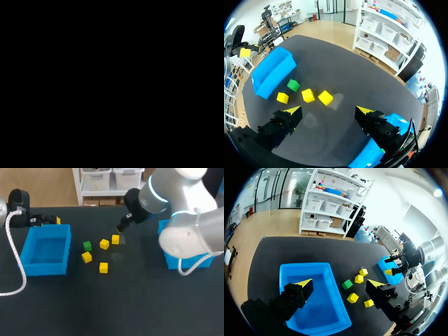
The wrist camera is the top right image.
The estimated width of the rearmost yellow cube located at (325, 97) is 4 centimeters.
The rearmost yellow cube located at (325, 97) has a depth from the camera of 21 centimeters.
